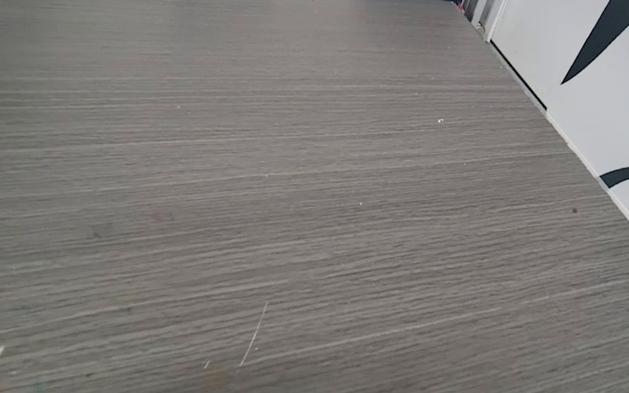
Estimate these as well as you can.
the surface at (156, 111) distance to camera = 26.0 centimetres
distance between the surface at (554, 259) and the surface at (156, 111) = 24.9 centimetres
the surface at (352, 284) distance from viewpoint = 19.1 centimetres
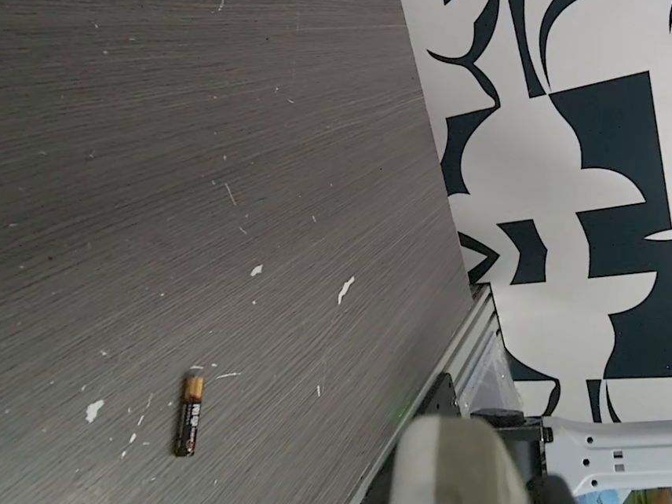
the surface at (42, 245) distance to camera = 31.3 centimetres
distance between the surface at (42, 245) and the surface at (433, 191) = 47.6 centimetres
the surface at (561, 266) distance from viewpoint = 73.9 centimetres
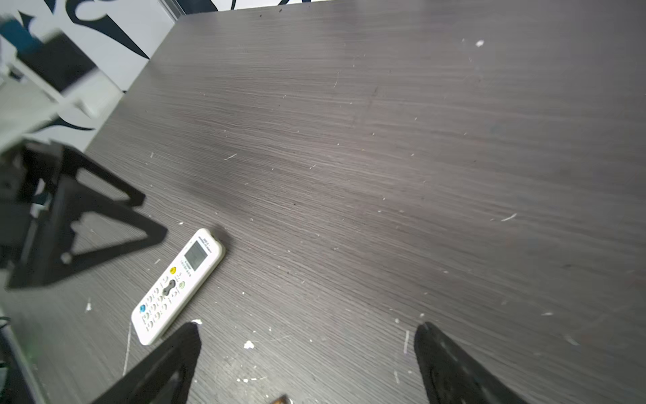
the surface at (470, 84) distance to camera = 26.2 centimetres
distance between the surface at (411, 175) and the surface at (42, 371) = 55.4 centimetres
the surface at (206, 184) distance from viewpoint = 34.6 centimetres
